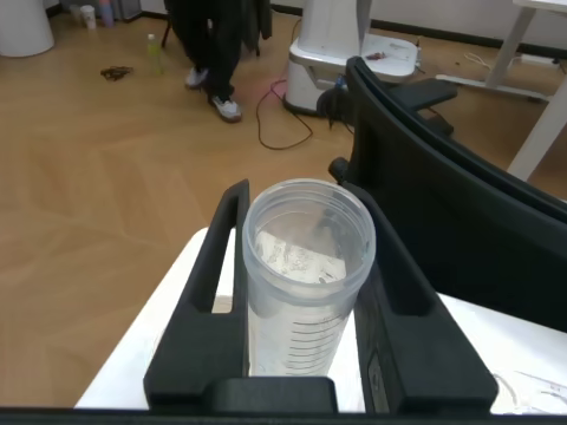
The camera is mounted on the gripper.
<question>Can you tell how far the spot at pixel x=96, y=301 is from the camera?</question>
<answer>Depth: 1093mm.</answer>
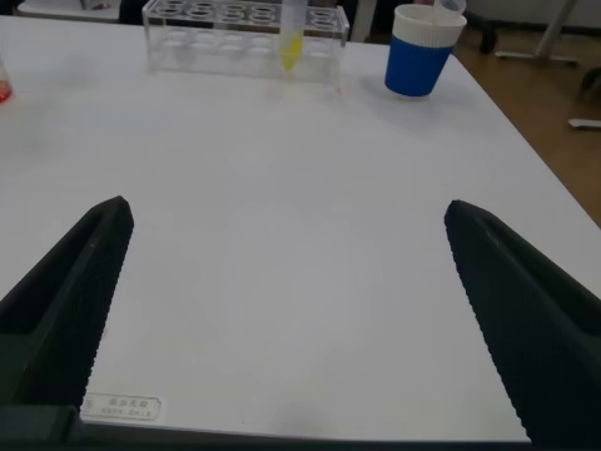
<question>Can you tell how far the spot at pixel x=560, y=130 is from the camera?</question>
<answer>Depth: 2137mm.</answer>
